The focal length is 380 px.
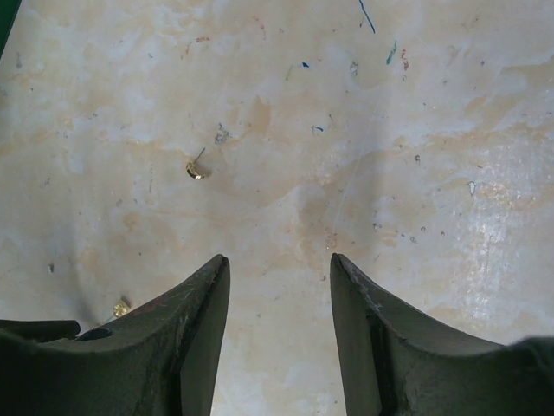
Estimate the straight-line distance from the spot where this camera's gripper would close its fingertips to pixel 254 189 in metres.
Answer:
0.080

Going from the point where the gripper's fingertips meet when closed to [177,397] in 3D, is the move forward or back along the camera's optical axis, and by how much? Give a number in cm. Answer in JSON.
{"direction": "back", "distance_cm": 7.3}

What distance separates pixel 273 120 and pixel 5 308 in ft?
0.883

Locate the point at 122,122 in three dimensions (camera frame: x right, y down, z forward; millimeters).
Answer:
(-97, -54, 239)

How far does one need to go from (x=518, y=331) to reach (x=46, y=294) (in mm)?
318

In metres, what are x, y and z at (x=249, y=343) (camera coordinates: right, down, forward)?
(-0.017, 0.087, 0.241)

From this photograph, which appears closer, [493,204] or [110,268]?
[493,204]

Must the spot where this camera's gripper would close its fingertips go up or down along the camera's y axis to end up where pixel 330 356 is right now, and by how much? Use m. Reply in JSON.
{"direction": "down", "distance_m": 0.069}

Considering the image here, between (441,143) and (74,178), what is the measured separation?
0.233m

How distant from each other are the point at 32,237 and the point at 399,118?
0.269 metres

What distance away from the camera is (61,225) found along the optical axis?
0.270 m

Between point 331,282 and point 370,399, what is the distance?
63 millimetres

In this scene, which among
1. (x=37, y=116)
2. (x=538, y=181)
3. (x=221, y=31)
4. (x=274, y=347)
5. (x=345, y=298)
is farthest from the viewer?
(x=37, y=116)

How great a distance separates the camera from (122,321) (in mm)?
84

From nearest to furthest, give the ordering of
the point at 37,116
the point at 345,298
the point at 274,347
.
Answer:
the point at 345,298, the point at 274,347, the point at 37,116

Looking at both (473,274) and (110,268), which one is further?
(110,268)

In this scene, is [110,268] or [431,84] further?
[110,268]

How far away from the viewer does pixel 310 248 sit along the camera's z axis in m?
0.217

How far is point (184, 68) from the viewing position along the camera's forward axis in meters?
0.219

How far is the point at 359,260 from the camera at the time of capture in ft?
0.687

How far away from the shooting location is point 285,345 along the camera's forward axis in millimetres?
234

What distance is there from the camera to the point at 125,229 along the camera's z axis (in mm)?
254

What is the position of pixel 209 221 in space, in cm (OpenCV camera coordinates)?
(-4.2, 0.8, 23.4)

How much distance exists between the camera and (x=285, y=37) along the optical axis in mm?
199

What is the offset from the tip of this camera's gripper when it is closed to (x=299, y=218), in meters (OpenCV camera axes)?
(0.012, -0.015, 0.067)

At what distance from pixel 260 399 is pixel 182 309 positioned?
188 mm

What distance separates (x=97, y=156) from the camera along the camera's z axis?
0.819 ft
